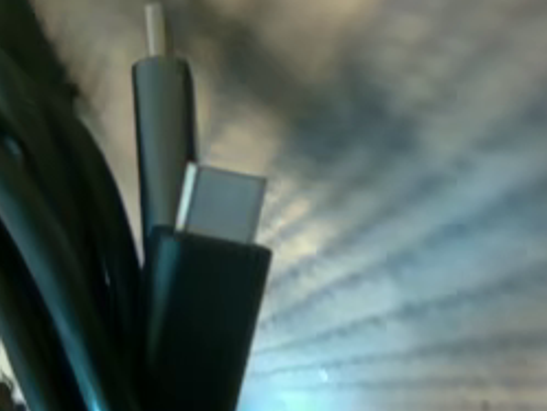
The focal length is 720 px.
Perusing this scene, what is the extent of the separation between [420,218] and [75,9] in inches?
2.53

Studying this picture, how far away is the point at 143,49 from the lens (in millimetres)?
109

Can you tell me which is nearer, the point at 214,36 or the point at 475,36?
the point at 475,36

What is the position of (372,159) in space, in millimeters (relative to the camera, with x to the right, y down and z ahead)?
(12, -6, 91)

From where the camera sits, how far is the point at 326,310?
0.14 meters

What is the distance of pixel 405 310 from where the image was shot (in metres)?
0.12

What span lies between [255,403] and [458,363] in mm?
165

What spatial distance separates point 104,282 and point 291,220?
0.152ft

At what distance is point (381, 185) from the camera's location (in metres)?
0.09

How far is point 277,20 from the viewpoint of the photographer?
82 millimetres

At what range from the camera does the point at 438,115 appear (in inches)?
3.01

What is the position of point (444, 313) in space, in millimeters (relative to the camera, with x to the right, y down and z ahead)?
(25, 16, 109)

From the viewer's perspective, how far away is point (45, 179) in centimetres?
8.2

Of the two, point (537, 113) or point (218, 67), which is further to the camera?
point (218, 67)

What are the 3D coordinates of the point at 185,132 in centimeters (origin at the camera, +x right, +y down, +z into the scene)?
(-1.1, -0.9, 8.5)

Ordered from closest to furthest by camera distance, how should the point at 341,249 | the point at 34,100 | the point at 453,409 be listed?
1. the point at 34,100
2. the point at 341,249
3. the point at 453,409

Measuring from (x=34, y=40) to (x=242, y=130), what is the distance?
50 mm

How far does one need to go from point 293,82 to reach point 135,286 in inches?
1.24

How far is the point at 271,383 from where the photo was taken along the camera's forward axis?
0.754 feet

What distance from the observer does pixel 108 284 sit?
0.269 feet

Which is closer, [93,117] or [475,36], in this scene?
[475,36]

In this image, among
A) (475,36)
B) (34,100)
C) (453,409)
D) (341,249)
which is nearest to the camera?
(475,36)

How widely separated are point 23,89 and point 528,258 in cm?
6.4
